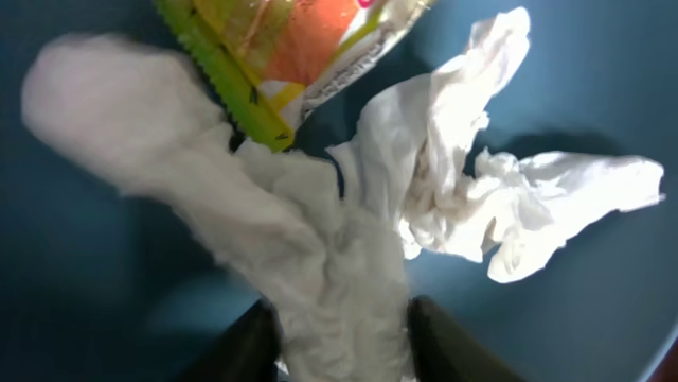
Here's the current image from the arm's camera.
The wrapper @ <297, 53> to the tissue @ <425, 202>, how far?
49 mm
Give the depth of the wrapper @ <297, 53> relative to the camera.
84 mm
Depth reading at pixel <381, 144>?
88 mm
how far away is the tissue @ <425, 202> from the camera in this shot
88 mm
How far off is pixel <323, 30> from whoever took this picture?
83 mm
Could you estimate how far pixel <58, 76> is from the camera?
74 mm
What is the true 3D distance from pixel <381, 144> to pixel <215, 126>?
42 mm
